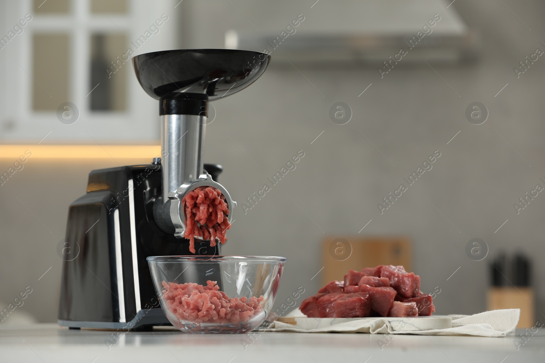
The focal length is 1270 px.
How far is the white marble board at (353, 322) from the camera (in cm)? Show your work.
Endpoints: (283, 324), (451, 324)
Real span ≈ 22.4 cm
Span in pixels = 451 - 283 = 168 px
Distance from the camera = focal length × real span / span in pixels = 1270 × 22.4 / 168 = 169.3 cm
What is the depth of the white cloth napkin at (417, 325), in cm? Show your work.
Endpoints: (271, 323), (518, 321)
Real span ≈ 33.0 cm
Span in pixels = √((518 - 271)² + (323 - 321)²) = 247 px
Distance from the camera = focal length × real span / span in pixels = 1270 × 33.0 / 247 = 169.7 cm
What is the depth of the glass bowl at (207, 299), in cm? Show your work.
Endpoints: (146, 259), (286, 259)
Real span ≈ 18.0 cm
Span in pixels = 286 - 146 = 140 px
Distance from the camera = focal length × real span / span in pixels = 1270 × 18.0 / 140 = 163.3 cm
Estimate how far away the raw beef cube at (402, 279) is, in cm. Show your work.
Endpoints: (380, 269), (419, 291)
Real span ≈ 6.2 cm
Span in pixels = √((419 - 380)² + (291 - 269)²) = 45 px
Distance from the camera = focal length × real span / span in pixels = 1270 × 6.2 / 45 = 175.0 cm
